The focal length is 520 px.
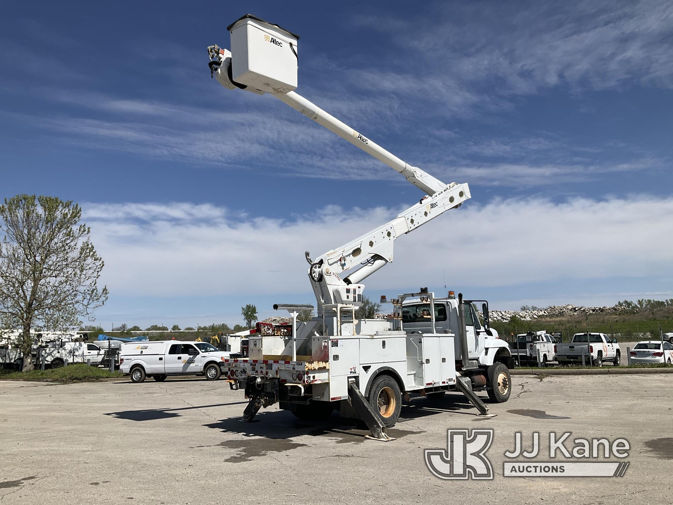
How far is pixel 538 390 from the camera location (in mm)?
16266

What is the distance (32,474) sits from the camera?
23.1 ft

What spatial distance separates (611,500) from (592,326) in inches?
2121

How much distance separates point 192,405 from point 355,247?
6.83m

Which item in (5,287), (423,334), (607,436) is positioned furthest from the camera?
(5,287)

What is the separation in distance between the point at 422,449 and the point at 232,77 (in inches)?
273

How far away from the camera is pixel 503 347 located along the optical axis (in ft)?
45.8

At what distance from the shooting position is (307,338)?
10430 millimetres

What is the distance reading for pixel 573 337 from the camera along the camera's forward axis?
26203 millimetres

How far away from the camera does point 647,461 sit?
725 centimetres

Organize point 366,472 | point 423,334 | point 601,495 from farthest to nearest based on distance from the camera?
point 423,334 → point 366,472 → point 601,495

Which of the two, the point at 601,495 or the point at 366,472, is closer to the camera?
the point at 601,495

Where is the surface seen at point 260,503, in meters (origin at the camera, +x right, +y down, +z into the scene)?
(-0.83, 2.74, 5.71)

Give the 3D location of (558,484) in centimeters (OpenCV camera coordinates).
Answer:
(267, 280, 632)

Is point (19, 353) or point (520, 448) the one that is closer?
point (520, 448)

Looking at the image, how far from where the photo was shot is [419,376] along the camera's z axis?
10.9m

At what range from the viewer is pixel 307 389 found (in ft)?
31.0

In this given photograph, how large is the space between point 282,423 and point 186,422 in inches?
85.6

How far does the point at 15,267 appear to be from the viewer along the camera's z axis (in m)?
25.8

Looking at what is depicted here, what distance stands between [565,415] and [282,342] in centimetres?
632

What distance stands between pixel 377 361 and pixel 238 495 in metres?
4.51

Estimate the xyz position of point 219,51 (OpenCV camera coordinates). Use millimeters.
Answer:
(-2025, -3481, 9062)

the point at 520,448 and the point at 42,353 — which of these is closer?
the point at 520,448
